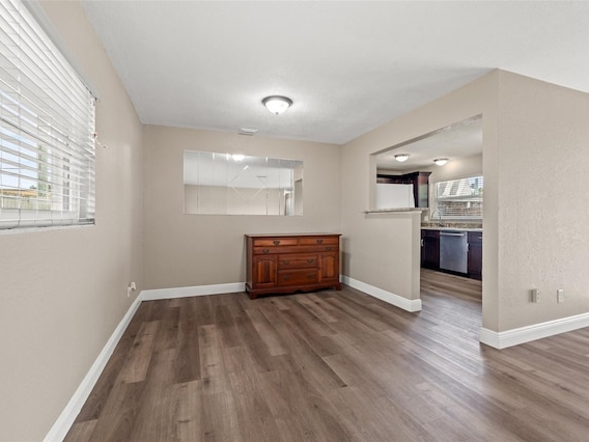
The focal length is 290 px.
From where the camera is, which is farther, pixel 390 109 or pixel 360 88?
pixel 390 109

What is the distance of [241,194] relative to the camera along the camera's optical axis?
14.6ft

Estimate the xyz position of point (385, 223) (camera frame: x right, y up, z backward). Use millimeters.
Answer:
(1232, -35, -3882)

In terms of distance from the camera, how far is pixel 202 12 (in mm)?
1848

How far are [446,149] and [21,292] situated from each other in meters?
5.82

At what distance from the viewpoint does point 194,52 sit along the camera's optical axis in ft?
7.48

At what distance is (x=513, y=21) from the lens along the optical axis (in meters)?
1.83

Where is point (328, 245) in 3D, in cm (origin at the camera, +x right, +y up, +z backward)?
(52, -37, -439)

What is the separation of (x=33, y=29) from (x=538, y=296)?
388cm

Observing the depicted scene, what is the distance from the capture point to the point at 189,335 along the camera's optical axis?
2.74 metres

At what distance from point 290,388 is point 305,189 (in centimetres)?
332

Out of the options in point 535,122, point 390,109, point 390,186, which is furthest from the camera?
point 390,186

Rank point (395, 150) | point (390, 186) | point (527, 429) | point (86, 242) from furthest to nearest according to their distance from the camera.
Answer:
point (390, 186) > point (395, 150) > point (86, 242) > point (527, 429)

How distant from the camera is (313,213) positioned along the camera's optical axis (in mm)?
4831

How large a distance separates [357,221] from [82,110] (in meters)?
3.63

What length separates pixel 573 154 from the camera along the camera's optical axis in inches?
109

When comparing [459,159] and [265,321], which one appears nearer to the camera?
[265,321]

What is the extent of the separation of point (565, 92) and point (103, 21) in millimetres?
3948

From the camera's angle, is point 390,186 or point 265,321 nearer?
point 265,321

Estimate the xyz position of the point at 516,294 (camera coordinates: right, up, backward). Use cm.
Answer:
(196, -64, -249)

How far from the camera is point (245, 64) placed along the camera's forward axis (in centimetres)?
245

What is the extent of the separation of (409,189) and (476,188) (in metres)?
1.37

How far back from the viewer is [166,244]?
4.03 m
